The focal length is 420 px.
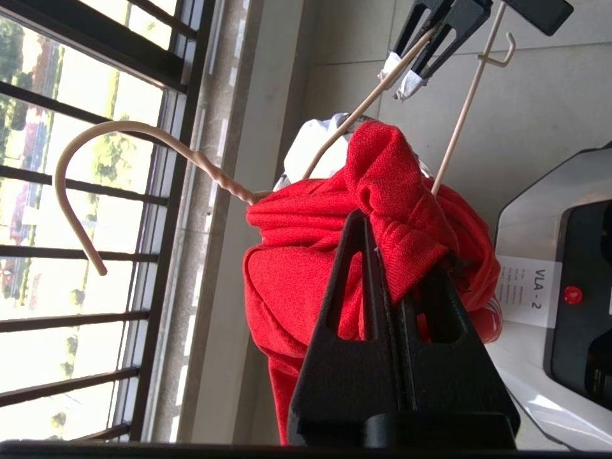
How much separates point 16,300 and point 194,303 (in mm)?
321

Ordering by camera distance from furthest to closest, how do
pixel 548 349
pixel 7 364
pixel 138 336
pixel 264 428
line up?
pixel 264 428 → pixel 138 336 → pixel 7 364 → pixel 548 349

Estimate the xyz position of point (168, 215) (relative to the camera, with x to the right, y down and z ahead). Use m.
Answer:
(-0.304, -0.031, 0.957)

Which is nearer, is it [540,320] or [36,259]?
[540,320]

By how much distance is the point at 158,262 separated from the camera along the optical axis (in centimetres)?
94.8

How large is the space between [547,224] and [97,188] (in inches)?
31.97

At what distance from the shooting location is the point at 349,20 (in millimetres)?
1151

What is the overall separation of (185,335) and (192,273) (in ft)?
0.462

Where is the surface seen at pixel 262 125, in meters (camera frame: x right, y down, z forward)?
(-0.109, -0.268, 1.079)

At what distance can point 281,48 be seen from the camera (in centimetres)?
110.2

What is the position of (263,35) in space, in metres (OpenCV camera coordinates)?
(-0.102, -0.477, 1.030)

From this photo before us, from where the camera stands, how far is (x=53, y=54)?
2.639ft

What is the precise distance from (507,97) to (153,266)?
2.874ft

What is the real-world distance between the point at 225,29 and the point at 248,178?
14.01 inches

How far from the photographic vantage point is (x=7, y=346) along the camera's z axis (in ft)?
2.504

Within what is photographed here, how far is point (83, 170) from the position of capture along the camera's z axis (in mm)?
828

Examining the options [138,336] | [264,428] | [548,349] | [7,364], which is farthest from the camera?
[264,428]

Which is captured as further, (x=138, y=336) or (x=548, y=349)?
(x=138, y=336)

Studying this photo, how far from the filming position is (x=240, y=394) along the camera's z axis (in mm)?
1128

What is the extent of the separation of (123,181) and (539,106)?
0.900 m

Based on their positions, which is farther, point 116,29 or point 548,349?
point 116,29

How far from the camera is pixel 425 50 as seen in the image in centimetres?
26.0

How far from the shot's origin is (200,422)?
100.3cm
